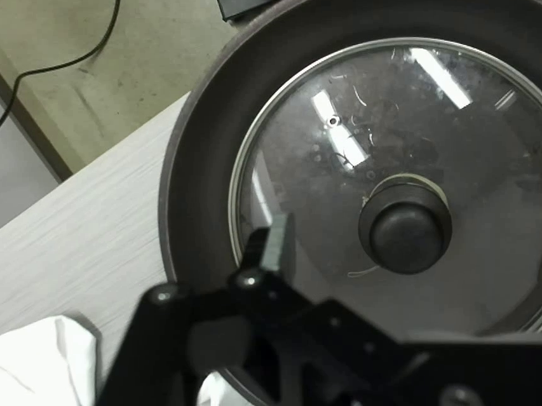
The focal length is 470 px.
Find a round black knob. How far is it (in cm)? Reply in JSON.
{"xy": [404, 223], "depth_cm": 27.4}
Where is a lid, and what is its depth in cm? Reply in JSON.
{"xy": [406, 130], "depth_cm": 33.7}
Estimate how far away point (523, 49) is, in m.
0.30
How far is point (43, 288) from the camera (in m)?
0.40
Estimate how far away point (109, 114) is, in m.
1.44
